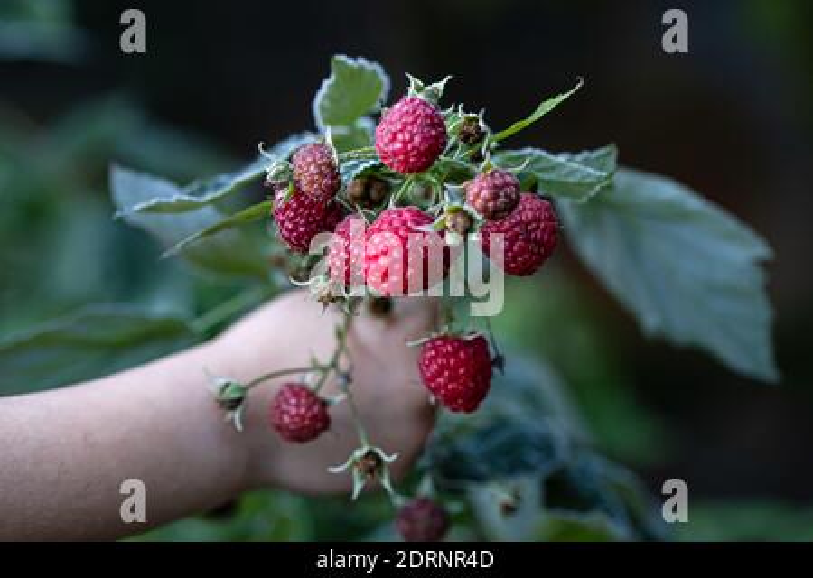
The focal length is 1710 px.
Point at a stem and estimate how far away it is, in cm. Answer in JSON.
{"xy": [288, 372], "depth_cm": 44.2}
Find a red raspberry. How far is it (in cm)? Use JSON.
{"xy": [403, 253], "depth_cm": 37.7}
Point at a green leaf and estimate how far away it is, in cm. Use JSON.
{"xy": [680, 268], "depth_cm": 52.5}
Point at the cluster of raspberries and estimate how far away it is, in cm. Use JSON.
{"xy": [398, 259], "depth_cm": 37.6}
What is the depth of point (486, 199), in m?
0.374
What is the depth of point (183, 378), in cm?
44.6
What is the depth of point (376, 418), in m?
0.460
